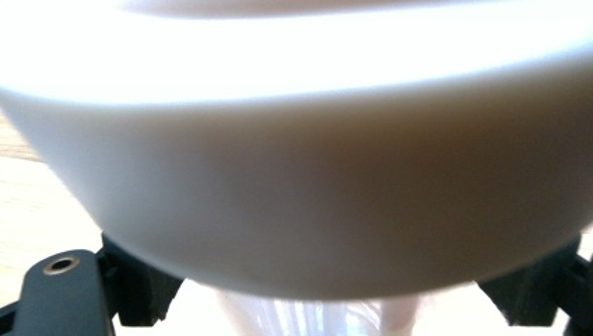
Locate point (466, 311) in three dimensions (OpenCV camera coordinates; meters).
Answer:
(0.089, 0.075, 0.158)

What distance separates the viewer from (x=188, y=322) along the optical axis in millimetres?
171

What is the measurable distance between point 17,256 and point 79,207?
0.160 ft

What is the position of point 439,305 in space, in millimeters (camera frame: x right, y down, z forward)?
(77, 74, 162)

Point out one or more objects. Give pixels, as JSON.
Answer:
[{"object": "white lid", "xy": [294, 160]}]

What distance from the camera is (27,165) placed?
0.30 metres

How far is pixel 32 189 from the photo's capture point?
0.27 m

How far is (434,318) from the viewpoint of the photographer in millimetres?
158

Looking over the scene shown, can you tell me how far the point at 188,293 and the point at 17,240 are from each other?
0.15m

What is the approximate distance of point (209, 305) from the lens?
0.18 m

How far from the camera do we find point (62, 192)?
0.26 m

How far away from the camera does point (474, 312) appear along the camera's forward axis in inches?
6.19

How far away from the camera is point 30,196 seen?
26.4 centimetres
